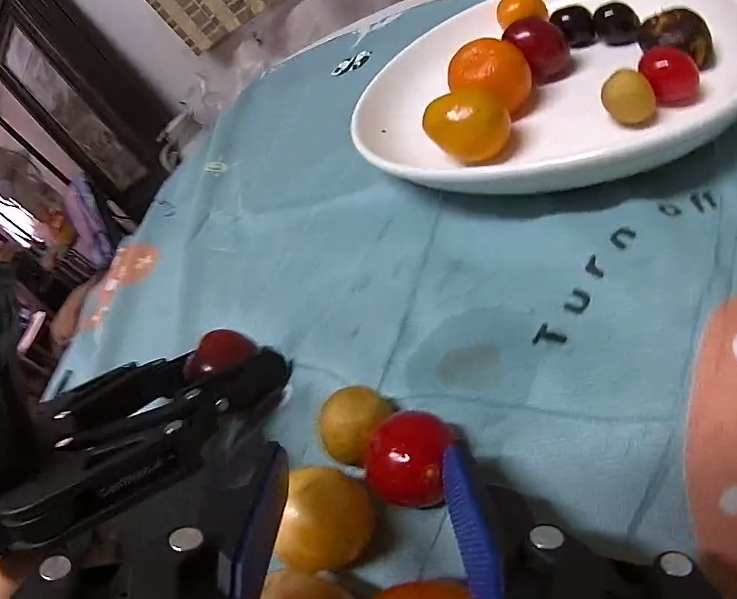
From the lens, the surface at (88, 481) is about 0.12 m away.
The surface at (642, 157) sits 0.13 m from the camera.
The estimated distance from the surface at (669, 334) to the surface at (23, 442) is 0.22 m.
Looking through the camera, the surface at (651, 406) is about 0.11 m away.
